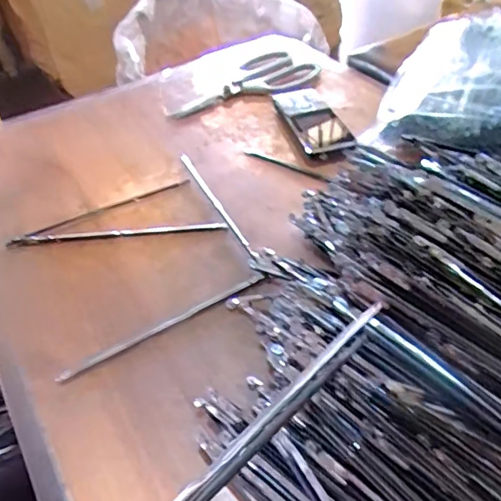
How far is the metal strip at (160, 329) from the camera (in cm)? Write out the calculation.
Edges: (55, 381), (262, 275)
Real size across the view ~ 16.5 cm
Apparent size = sqrt((262 - 55)**2 + (381 - 275)**2) = 233 px
Focal length ~ 480 px
Depth = focal length * real size / apparent size = 480 * 16.5 / 233 = 34.0 cm
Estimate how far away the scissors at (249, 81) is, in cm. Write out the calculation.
Edges: (164, 110), (320, 71)
Real size across the view ~ 19.3 cm
Apparent size = sqrt((320 - 164)**2 + (110 - 71)**2) = 161 px
Depth = focal length * real size / apparent size = 480 * 19.3 / 161 = 57.5 cm
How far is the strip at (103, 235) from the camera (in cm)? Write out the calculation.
Edges: (8, 242), (227, 227)
Real size across the view ~ 18.8 cm
Apparent size = sqrt((227 - 8)**2 + (242 - 227)**2) = 220 px
Depth = focal length * real size / apparent size = 480 * 18.8 / 220 = 41.0 cm
